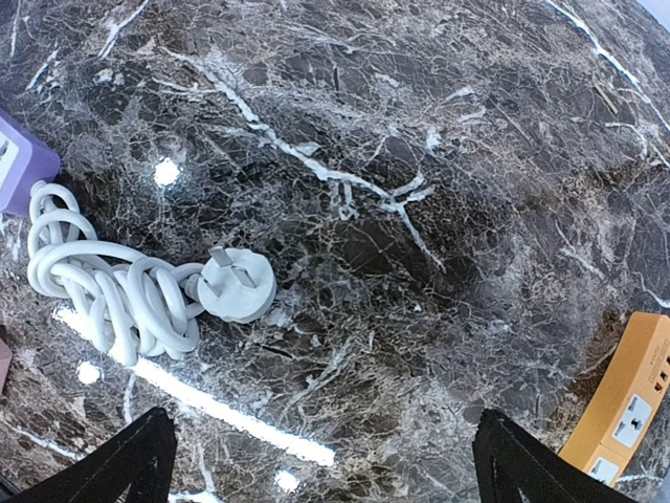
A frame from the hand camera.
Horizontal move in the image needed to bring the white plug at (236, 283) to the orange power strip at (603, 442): right.
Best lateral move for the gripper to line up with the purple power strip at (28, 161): left.
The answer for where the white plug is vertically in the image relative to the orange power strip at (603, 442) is up.
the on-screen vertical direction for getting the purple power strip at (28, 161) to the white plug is down
